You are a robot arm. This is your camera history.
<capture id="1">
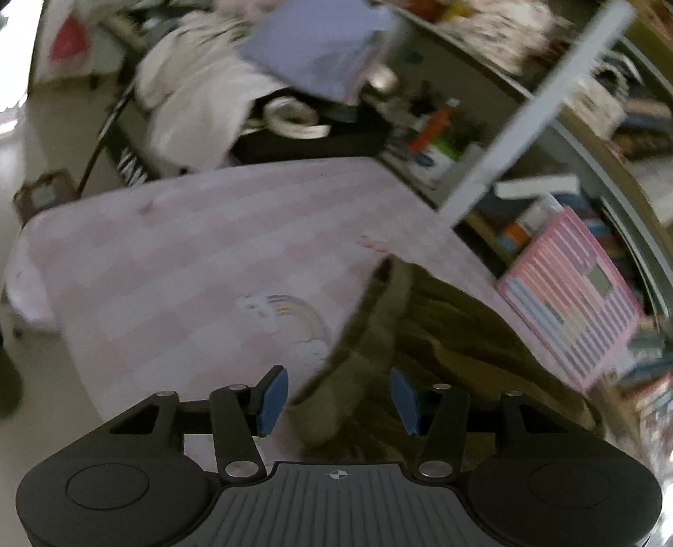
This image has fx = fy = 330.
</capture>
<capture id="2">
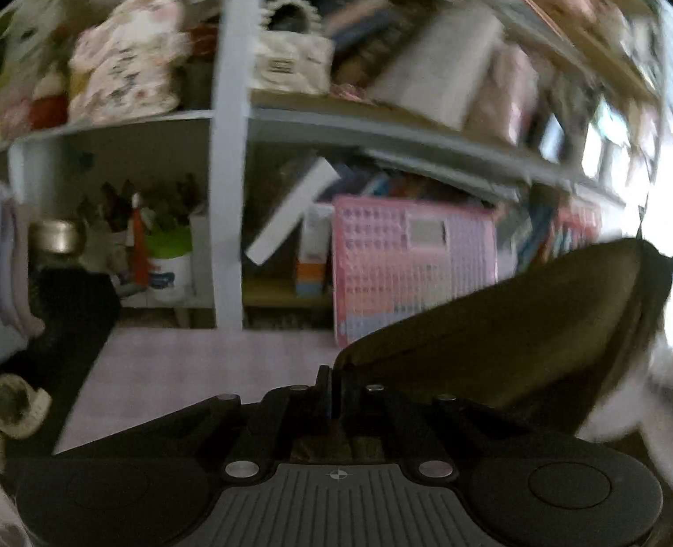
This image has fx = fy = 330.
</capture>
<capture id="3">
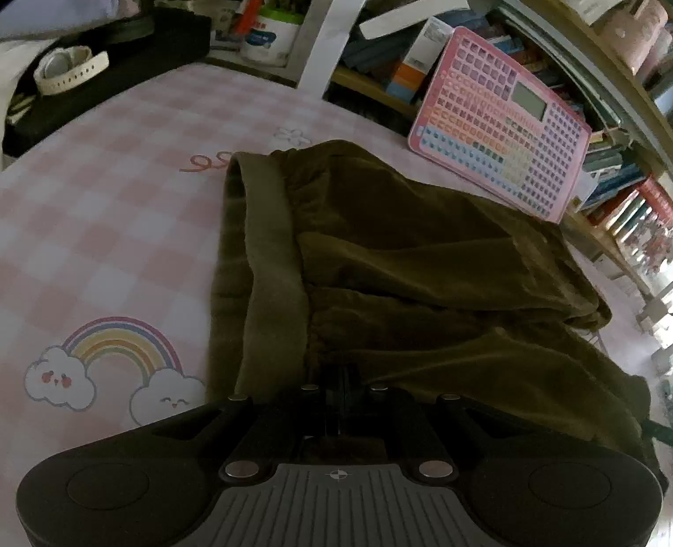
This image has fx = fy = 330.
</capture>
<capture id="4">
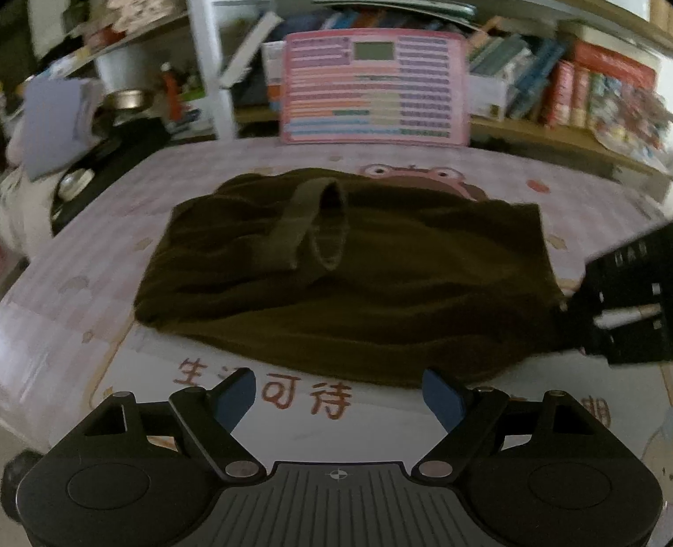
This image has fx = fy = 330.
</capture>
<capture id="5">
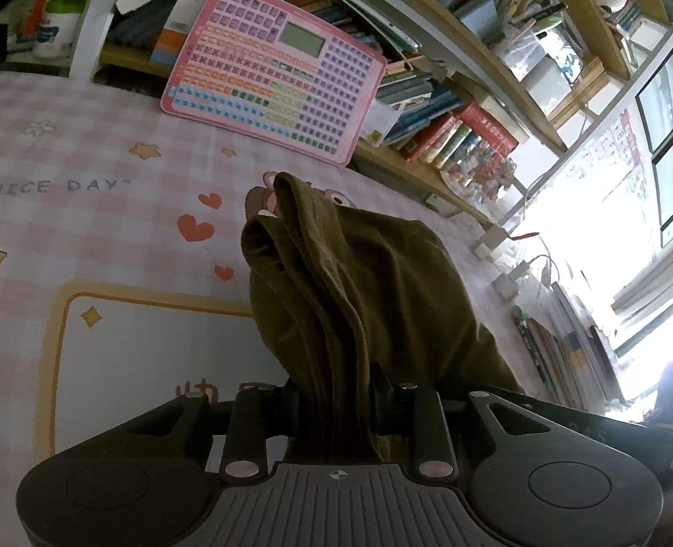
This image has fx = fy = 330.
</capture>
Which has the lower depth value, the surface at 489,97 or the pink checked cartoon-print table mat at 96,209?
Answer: the pink checked cartoon-print table mat at 96,209
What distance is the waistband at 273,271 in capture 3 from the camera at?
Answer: approx. 0.164m
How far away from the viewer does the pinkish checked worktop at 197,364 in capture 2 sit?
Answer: approx. 0.367m
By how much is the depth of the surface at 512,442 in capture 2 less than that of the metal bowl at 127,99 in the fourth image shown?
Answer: 0.544m
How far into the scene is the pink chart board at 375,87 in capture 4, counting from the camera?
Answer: approx. 0.486m
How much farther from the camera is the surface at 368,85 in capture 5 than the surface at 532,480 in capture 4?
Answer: 0.440m
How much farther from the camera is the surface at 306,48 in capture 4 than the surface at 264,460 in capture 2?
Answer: 0.420m
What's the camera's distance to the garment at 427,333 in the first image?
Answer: approx. 0.305m
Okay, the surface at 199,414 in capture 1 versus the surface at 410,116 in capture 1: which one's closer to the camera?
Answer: the surface at 199,414 in capture 1
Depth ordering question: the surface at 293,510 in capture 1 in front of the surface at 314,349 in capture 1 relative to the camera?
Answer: yes
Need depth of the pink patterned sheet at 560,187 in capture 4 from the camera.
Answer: approx. 0.402m
